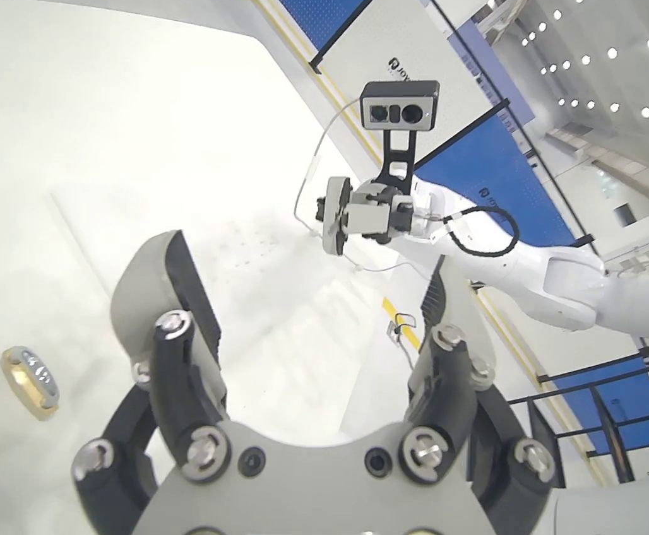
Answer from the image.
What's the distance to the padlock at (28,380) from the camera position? Around 15.9 cm.
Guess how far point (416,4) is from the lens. 233.9 cm, roughly.
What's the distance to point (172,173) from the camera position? Approximately 33.0 cm.
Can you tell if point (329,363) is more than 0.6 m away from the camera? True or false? False
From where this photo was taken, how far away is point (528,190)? Looks like 281.2 cm.
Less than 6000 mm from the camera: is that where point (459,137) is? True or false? True
